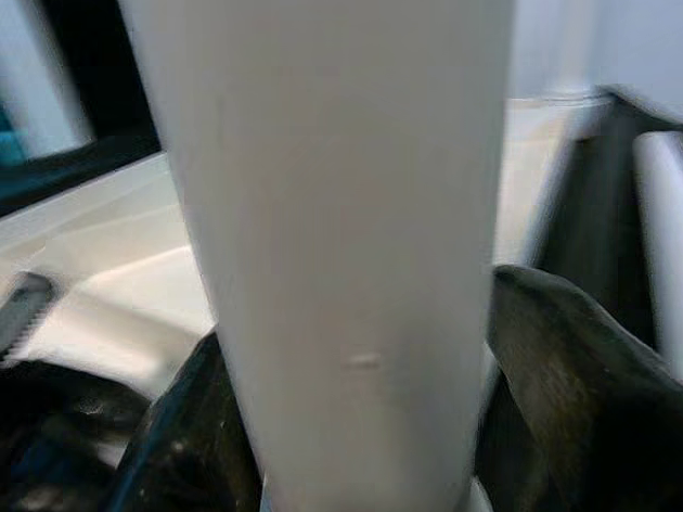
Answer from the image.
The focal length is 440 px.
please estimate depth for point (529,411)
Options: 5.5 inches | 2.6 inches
2.6 inches

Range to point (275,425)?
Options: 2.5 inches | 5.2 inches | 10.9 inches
2.5 inches

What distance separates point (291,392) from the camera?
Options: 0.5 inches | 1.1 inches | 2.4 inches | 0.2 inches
2.4 inches

